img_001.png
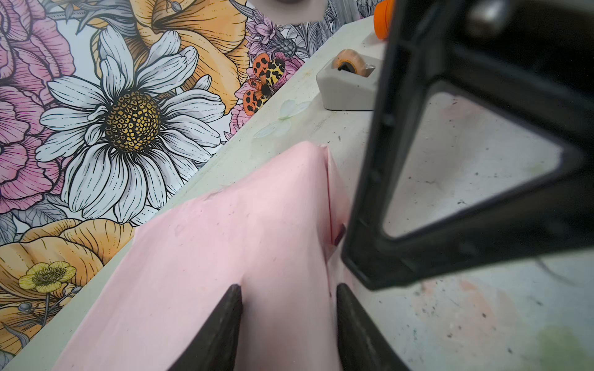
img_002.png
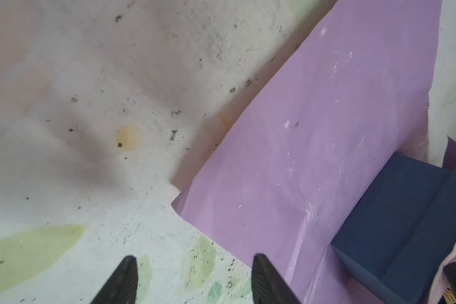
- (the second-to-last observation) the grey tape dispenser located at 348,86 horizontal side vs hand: right
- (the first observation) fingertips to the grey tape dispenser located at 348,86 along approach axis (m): 0.225
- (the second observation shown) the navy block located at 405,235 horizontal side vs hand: right
